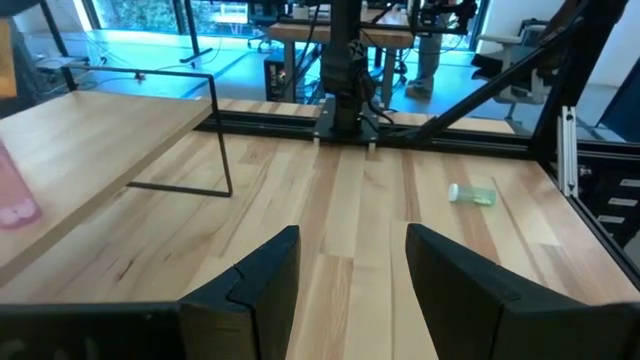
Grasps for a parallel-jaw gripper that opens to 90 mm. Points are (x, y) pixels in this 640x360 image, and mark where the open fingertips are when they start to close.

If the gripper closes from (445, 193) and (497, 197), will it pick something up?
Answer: Yes

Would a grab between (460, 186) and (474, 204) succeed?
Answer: Yes

